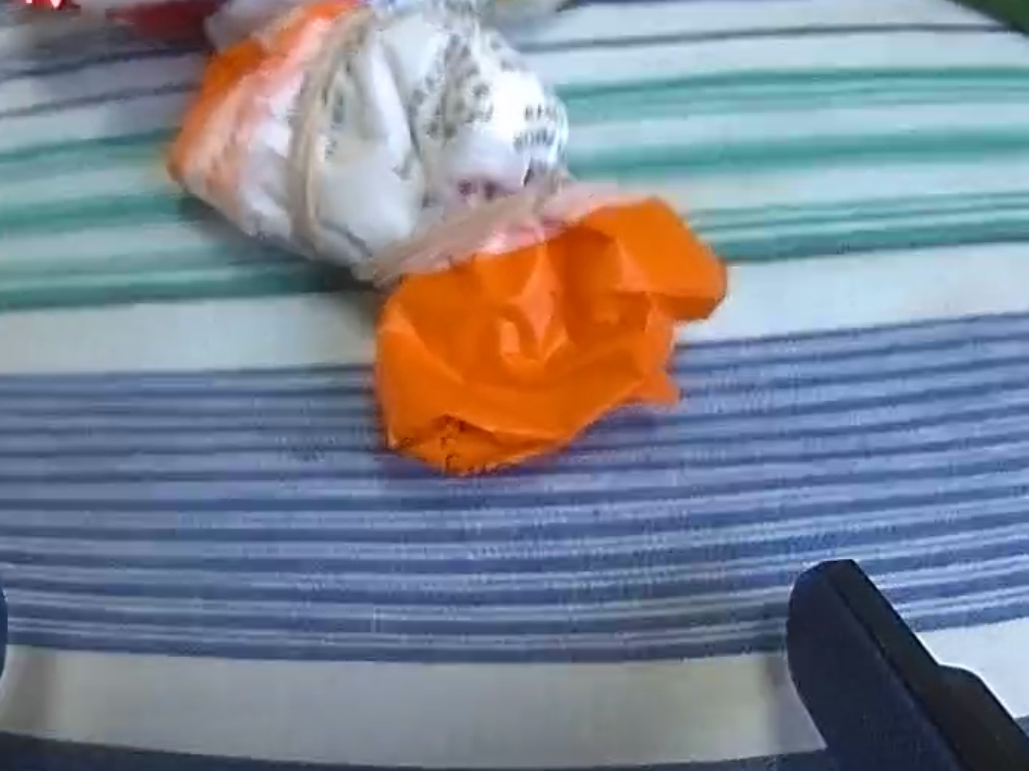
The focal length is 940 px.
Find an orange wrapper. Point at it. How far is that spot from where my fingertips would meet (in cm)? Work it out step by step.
Where the fingertips would meet: pixel (394, 559), depth ≈ 12.9 cm
Orange wrapper: pixel (537, 329), depth ≈ 12.4 cm
Forward = object depth − fingertip depth = 12.4 − 12.9 = -0.5 cm
Right of the fingertips ≈ 1.9 cm
Down from the fingertips ≈ -3.3 cm
Straight-line distance = √(forward² + right² + down²) = √((-0.5)² + 1.9² + (-3.3)²) = 3.8 cm
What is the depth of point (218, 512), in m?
0.14
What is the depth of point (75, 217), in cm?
19.0
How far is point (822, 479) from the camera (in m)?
0.13
